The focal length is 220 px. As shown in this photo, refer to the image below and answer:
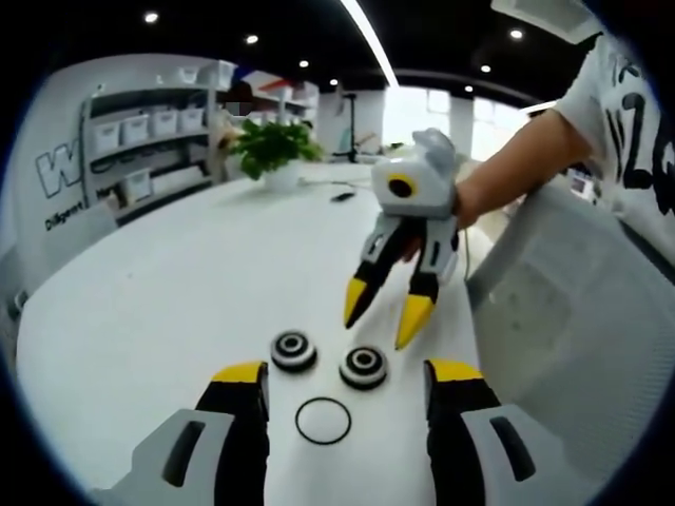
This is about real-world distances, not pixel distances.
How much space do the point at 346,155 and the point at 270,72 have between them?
2.776 m

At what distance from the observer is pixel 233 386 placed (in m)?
0.074

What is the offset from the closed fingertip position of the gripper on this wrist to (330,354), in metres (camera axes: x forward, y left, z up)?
(0.088, 0.016, -0.035)

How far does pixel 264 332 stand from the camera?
0.225 metres

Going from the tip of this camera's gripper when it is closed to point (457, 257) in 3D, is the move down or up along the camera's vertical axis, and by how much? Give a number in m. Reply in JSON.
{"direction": "up", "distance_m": 0.059}

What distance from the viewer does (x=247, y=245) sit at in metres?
0.415

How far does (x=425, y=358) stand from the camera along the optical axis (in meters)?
0.195

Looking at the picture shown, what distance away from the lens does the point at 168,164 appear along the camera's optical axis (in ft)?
6.140

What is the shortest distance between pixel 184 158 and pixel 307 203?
2534 mm

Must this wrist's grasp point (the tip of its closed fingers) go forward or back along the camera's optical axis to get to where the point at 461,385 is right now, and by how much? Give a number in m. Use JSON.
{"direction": "back", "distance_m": 0.042}

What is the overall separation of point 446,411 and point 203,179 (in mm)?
2796

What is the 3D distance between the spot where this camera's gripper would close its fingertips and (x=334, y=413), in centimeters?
7.5

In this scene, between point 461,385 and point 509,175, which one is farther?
point 509,175

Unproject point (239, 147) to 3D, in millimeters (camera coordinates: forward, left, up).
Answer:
(675, 371, 402)

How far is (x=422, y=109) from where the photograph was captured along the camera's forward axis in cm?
402.6

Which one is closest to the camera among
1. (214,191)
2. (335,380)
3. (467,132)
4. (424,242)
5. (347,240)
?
(335,380)

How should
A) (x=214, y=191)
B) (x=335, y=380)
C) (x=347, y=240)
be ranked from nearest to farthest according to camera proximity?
(x=335, y=380)
(x=347, y=240)
(x=214, y=191)

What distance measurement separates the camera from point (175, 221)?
0.575 metres

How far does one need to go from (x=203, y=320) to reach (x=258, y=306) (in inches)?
3.02

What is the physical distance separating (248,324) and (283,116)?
12.206ft

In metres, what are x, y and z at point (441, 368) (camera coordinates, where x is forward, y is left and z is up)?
(0.091, -0.047, -0.053)

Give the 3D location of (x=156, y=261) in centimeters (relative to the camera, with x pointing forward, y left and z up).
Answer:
(35.2, 39.3, -0.7)

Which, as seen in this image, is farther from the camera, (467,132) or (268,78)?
(467,132)

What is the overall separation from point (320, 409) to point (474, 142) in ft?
18.297

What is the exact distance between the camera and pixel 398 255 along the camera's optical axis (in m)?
0.240

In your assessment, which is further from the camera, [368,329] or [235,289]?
[235,289]

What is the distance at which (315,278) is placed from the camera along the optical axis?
0.317 m
